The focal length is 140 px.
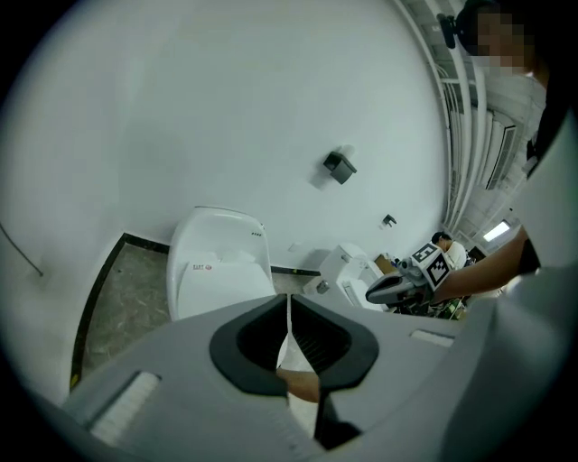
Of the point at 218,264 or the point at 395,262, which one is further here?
the point at 395,262

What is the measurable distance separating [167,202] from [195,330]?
87.3cm

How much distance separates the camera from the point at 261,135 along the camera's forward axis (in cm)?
59.6

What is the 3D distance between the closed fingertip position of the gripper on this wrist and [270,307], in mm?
35

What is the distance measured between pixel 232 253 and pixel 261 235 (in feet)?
0.499

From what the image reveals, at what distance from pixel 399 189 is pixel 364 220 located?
55.7 centimetres

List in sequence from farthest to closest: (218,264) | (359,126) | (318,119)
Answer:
(359,126)
(318,119)
(218,264)

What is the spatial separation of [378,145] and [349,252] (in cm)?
87.5

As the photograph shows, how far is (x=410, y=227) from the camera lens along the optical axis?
1937 mm

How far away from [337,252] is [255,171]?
34.82 inches

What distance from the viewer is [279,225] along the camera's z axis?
97.5 cm

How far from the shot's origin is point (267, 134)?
60.3 cm

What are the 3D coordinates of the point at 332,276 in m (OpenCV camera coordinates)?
(0.364, 0.392, 1.069)

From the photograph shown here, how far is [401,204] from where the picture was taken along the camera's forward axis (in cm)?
139.7

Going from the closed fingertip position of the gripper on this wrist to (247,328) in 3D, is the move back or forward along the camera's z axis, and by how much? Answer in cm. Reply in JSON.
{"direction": "back", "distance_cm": 5.1}

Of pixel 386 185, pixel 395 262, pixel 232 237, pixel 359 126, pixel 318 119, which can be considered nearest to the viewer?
pixel 232 237

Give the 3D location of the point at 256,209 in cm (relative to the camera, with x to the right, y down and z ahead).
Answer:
(-20.2, -12.5, 84.3)

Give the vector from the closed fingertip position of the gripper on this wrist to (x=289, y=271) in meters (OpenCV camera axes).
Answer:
(-0.003, 0.376, 1.258)

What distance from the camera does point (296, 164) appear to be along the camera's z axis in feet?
2.455

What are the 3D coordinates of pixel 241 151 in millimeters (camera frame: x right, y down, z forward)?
(-238, -396, 611)

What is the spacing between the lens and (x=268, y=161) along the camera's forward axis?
0.686m

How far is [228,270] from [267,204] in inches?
18.94

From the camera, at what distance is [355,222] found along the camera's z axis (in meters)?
1.261

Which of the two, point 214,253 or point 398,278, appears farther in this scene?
point 214,253

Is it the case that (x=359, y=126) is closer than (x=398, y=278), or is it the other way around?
(x=398, y=278)

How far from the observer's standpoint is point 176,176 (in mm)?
557

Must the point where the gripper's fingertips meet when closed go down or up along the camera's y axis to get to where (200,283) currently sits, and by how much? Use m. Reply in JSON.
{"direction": "down", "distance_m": 0.129}
